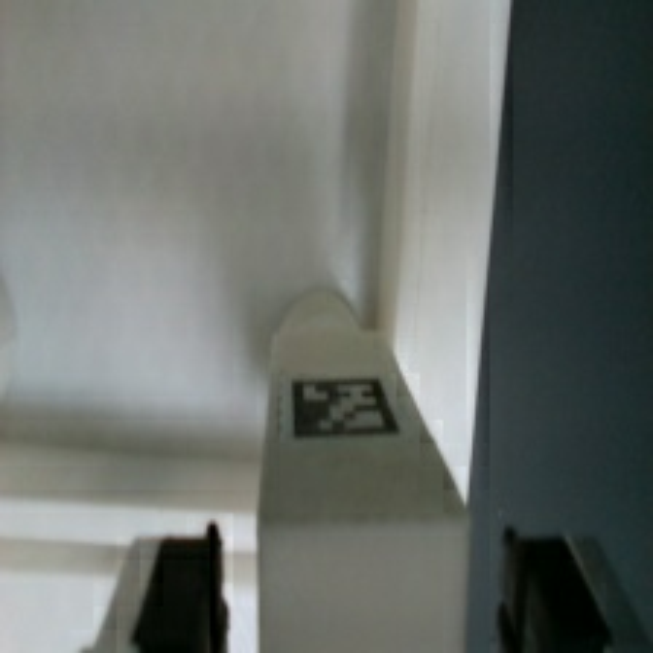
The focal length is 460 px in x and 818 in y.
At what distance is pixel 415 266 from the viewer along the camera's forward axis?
0.13 meters

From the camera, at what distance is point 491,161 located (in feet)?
0.44

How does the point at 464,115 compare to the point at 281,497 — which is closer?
the point at 281,497

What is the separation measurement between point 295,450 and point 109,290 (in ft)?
0.30

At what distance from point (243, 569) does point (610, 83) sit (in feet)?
0.52

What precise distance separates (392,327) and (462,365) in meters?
0.02

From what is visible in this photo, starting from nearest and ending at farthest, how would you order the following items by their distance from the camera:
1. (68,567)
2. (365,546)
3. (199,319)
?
(365,546) → (68,567) → (199,319)

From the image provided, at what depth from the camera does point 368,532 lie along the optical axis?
0.07 meters

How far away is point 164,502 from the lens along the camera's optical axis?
0.13 metres

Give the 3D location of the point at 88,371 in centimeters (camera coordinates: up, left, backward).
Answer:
(-0.9, 7.7, -14.8)

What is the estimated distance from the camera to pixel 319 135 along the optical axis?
0.15 m

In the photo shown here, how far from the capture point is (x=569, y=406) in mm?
177

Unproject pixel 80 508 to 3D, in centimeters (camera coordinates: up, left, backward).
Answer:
(-2.9, 7.0, -12.8)

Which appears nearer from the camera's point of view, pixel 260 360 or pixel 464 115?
pixel 464 115

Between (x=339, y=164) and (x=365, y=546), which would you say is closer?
(x=365, y=546)

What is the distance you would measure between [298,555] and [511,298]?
0.13 m

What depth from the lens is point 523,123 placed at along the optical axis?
16.2 cm

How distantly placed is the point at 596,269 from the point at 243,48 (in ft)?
0.44

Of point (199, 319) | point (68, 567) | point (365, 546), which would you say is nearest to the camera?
point (365, 546)

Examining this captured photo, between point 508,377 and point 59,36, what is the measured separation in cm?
16.2

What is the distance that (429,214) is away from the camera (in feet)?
0.43

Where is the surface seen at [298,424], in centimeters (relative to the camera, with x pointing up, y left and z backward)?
(-1.1, 0.6, -9.0)

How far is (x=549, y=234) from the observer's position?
0.552 feet
